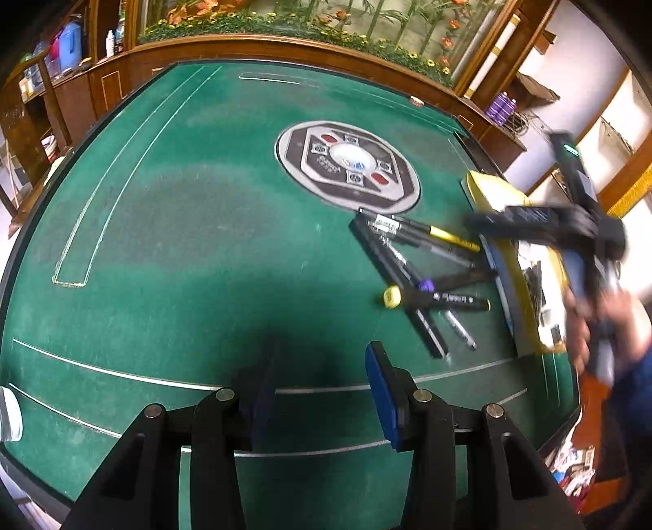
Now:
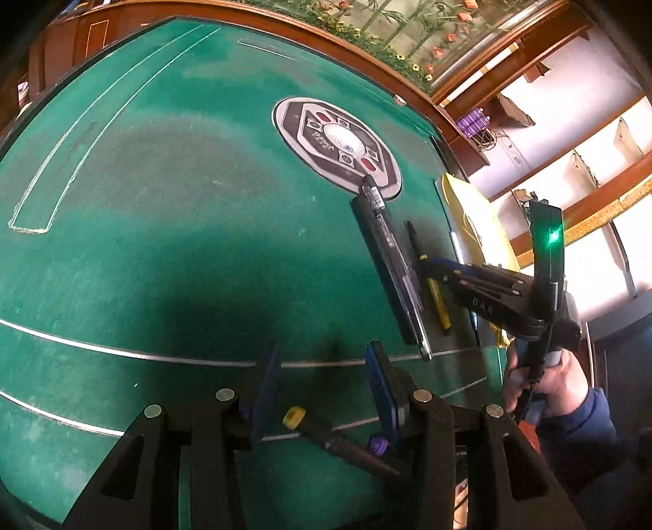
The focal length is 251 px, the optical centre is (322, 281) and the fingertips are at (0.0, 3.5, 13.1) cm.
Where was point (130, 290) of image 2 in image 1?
[153, 329]
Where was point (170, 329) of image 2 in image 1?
[189, 359]
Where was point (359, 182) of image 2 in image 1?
[369, 201]
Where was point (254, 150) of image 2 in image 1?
[257, 189]
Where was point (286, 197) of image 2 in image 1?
[289, 231]
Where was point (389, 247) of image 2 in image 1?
[400, 264]
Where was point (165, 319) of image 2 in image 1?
[184, 351]
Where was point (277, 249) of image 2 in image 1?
[281, 283]
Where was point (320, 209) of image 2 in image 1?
[324, 238]
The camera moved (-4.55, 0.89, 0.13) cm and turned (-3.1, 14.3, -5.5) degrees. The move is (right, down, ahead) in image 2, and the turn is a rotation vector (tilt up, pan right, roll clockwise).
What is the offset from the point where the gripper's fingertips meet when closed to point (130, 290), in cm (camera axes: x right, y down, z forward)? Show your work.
Same point in image 1: (153, 329)
Lens distortion: too large to triangulate
Estimated depth ≈ 11.3 cm
Right of the camera ≈ -11.0 cm
Down from the camera ≈ 0.5 cm
From the fingertips = (right, down, depth) − fingertips = (-11.0, 0.5, 11.3) − (0.0, 3.5, 13.1) = (-11.0, -3.0, -1.8) cm
If I closed now, would that point be between the fingertips? no
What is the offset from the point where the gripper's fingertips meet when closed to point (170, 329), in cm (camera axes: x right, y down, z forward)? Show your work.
Same point in image 1: (189, 359)
Lens distortion: too large to triangulate
Estimated depth ≈ 11.9 cm
Right of the camera ≈ -8.4 cm
Down from the camera ≈ 2.7 cm
From the fingertips = (right, down, depth) − fingertips = (-8.4, 2.7, 11.9) − (0.0, 3.5, 13.1) = (-8.4, -0.8, -1.2) cm
If I closed now, would that point be between the fingertips? no
